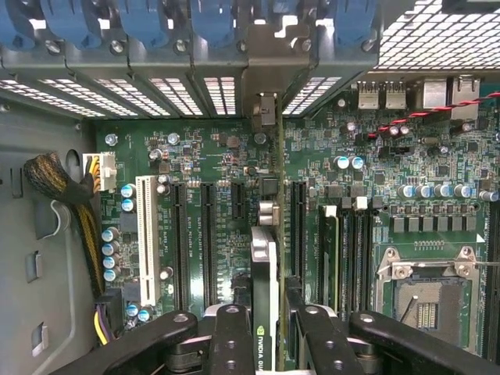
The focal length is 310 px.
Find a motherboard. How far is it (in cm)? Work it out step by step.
Location: (386, 211)
Endpoints: (101, 201), (489, 227)
Size in pixels = √((489 - 101)² + (227 - 201)²) = 389 px
Physical size ≈ 27.5 cm
Depth = focal length × physical size / size in pixels = 310 × 27.5 / 389 = 21.9 cm
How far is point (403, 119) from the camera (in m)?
0.177
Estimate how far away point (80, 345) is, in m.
0.194
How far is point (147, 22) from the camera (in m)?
0.086
